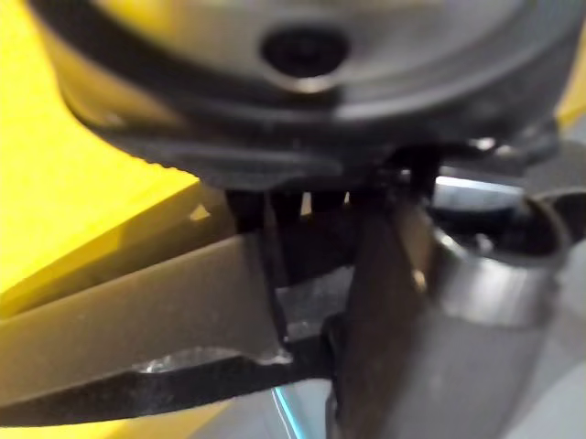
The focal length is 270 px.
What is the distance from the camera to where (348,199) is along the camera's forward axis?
0.08m

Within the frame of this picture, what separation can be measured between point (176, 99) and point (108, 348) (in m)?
0.06

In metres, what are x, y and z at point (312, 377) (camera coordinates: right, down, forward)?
(0.003, 0.059, 0.115)

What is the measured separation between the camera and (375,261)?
53 mm

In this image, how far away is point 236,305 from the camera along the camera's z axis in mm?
65

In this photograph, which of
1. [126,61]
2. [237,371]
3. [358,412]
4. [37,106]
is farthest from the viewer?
[237,371]

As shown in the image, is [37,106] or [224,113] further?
[37,106]

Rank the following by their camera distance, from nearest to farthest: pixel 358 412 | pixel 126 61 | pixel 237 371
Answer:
pixel 126 61, pixel 358 412, pixel 237 371

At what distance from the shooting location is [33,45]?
0.07 m

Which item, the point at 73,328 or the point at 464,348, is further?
the point at 73,328

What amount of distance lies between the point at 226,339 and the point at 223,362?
61 millimetres

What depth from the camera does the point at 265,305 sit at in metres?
0.06

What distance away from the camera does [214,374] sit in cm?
11.3

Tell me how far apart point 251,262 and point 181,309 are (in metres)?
0.02

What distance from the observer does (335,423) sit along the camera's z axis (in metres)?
0.07

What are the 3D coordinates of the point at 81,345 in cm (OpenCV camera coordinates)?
(-5.6, 2.7, 6.8)

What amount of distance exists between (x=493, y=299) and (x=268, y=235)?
0.05 meters

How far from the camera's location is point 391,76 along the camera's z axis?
41 millimetres

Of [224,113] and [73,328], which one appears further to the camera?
[73,328]

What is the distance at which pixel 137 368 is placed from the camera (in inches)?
2.59

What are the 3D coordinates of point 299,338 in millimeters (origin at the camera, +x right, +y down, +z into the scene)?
(-2, 40, 107)

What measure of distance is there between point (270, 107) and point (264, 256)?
37mm

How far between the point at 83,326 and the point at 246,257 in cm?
4.5
